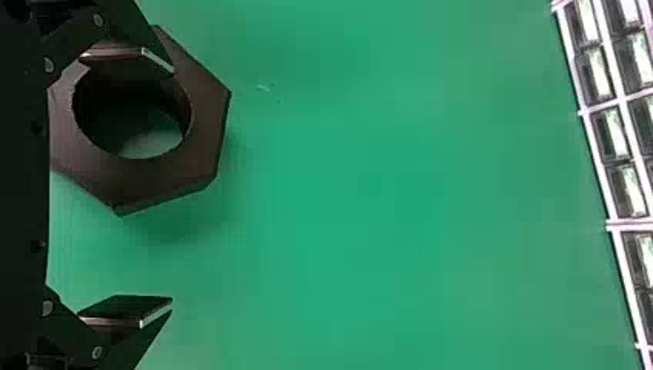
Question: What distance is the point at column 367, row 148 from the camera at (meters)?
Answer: Close to 0.289 meters.

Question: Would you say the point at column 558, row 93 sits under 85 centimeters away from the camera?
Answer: Yes

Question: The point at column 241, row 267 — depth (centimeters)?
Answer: The point at column 241, row 267 sits about 22.2 centimeters away.

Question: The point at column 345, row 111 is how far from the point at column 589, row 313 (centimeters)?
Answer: I'd say 40.0 centimeters.

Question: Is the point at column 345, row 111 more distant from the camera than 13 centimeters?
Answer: Yes

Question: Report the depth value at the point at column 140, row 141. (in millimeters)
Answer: I'd estimate 202 millimeters.

